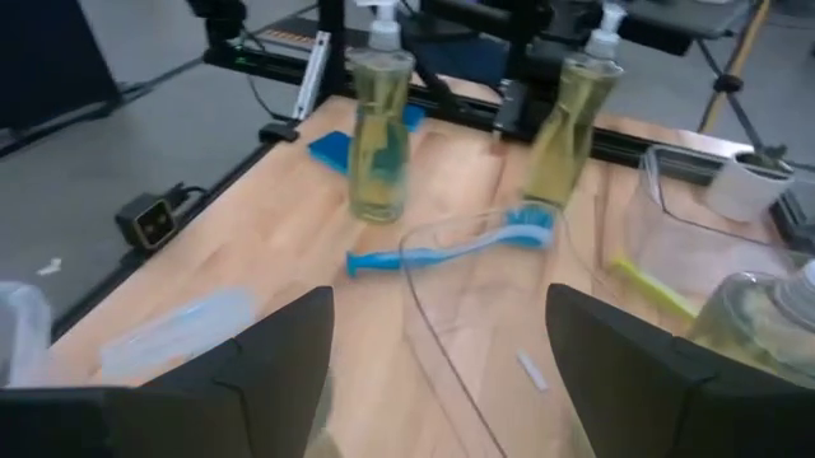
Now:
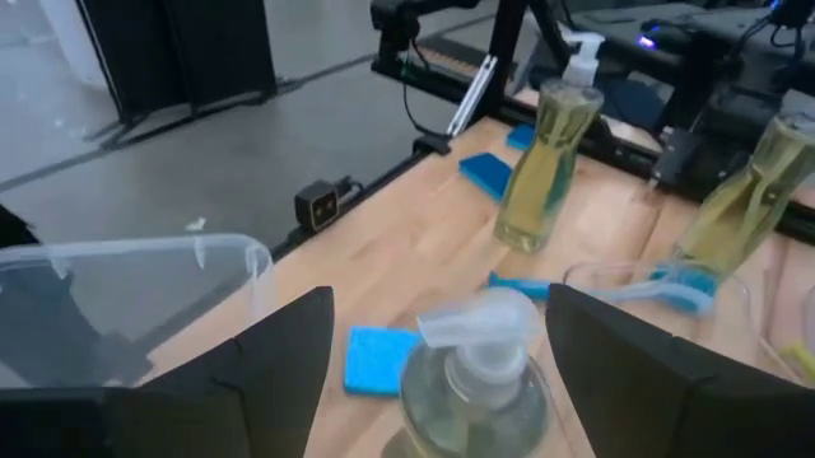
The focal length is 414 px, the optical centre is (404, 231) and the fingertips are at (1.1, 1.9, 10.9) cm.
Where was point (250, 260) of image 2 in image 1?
[16, 308]
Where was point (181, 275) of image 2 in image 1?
out of view
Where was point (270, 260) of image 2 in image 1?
[46, 306]
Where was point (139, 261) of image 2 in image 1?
out of view
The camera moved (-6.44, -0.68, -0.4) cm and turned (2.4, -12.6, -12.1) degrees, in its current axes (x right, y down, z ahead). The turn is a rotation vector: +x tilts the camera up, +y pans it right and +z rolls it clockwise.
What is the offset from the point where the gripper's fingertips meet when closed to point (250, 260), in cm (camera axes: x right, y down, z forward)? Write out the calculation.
In image 1: (16, 308)
Lens distortion: small
Corrected for the turn = (16, 308) rotated by (-2.4, 12.6, 12.1) degrees = (151, 250)
Shift in x = 151 − 250 = -99 px
Pixels from centre = 151 − 404 = -253 px
Depth = (focal length × move right − pixels from centre × move ahead) ÷ shift = (414 × (-6.44) − (-253) × (-0.4)) ÷ (-99) = (-2666.16 − 101.2) ÷ (-99) = -2767.36 ÷ (-99) = 28.0 cm
Right of the camera = (x − centre x) × depth ÷ focal length = (250 − 404) × 28.0 ÷ 414 = -10.4 cm
Down from the camera = (y − centre y) × depth ÷ focal length = (260 − 231) × 28.0 ÷ 414 = 2.0 cm
From the fingertips = (right, down, depth) − fingertips = (-10.4, 2.0, 28.0) − (1.1, 1.9, 10.9) = (-11.5, 0.1, 17.1) cm
Would closing now pinch that exact spot? no
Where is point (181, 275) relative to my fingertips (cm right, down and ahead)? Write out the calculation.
In image 1: out of view, so can't triangulate
Depth ≈ 29.0 cm
Right of the camera = (x − centre x) × depth ÷ focal length = (181 − 404) × 29.0 ÷ 414 = -15.6 cm
Down from the camera = (y − centre y) × depth ÷ focal length = (275 − 231) × 29.0 ÷ 414 = 3.1 cm
From the fingertips = (right, down, depth) − fingertips = (-15.6, 3.1, 29.0) − (1.1, 1.9, 10.9) = (-16.7, 1.2, 18.1) cm
Would closing now pinch that exact spot? no
